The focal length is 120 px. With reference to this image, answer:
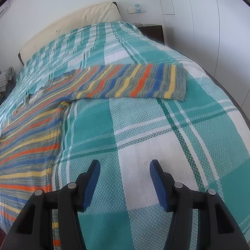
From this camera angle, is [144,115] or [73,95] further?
[73,95]

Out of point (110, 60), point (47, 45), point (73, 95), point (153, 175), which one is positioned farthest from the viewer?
point (47, 45)

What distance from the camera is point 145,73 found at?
226 mm

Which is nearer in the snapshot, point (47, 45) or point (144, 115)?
point (144, 115)

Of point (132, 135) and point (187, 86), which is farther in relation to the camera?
point (187, 86)

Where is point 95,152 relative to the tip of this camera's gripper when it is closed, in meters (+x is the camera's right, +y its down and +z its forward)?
(-0.039, -0.008, 0.022)

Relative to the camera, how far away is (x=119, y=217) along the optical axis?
0.311ft

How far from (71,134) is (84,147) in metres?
0.044

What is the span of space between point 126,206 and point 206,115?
0.154m

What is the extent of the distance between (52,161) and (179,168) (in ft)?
0.599

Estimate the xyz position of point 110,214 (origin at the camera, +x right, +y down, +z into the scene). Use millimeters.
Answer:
(-16, 96, 99)

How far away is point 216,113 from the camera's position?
0.135m

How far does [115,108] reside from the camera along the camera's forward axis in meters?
0.187

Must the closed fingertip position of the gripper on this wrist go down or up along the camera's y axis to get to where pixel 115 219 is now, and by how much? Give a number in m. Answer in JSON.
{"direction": "down", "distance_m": 0.054}

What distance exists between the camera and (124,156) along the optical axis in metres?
0.137

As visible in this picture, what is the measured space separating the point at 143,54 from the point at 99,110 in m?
0.216

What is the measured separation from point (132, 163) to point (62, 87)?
1.000 ft

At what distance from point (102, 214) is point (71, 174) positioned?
0.223 ft

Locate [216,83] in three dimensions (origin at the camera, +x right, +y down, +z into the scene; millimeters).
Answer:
(807, -386, 764)

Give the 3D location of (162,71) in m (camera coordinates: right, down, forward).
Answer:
(0.077, -0.111, 0.217)

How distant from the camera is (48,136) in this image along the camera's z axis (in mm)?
200

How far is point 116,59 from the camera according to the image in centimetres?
30.6

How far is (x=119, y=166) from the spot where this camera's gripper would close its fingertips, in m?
0.009

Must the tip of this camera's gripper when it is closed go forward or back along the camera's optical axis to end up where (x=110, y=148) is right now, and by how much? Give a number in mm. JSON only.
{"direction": "forward", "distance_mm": 22}

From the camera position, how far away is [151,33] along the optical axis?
111.5cm

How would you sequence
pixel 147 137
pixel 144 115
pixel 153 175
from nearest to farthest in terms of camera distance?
pixel 153 175, pixel 147 137, pixel 144 115

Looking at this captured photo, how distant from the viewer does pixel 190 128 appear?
132 mm
